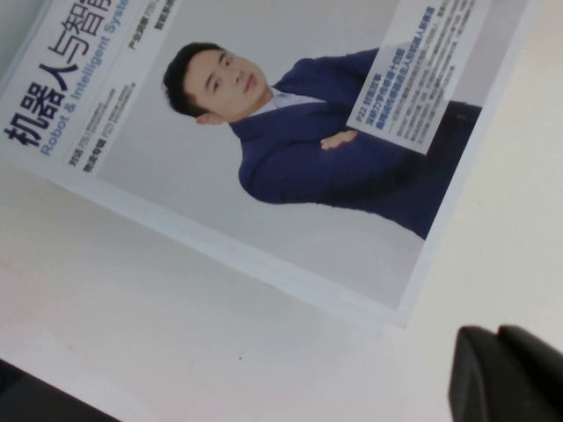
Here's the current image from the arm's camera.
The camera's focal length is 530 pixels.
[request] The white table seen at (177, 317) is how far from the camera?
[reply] I'd say 35.4 centimeters.
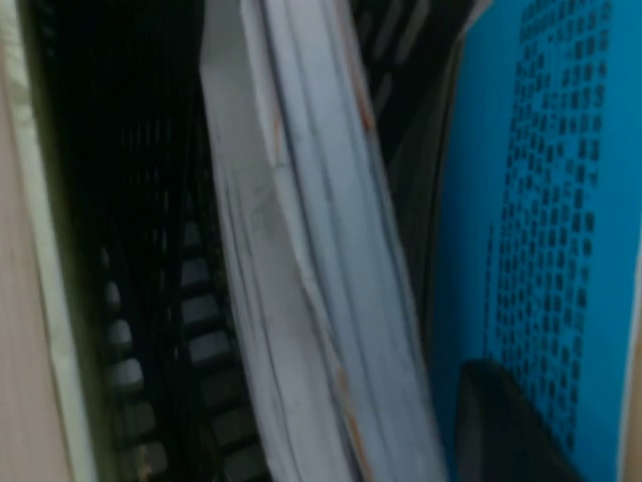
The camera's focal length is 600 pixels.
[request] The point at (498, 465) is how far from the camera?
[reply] I'd say 7.5 centimeters.
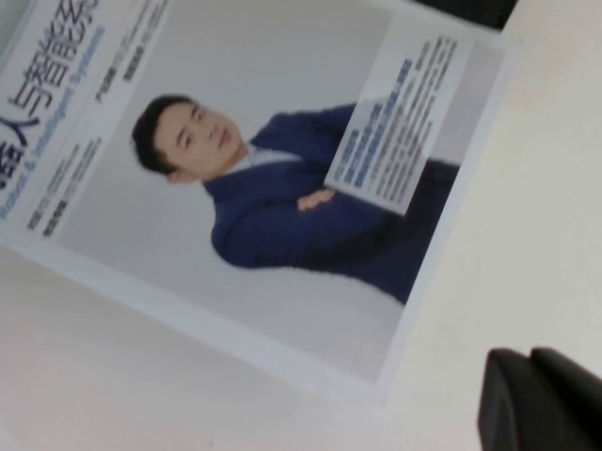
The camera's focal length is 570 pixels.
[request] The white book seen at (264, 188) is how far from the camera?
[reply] I'd say 34.3 centimeters.
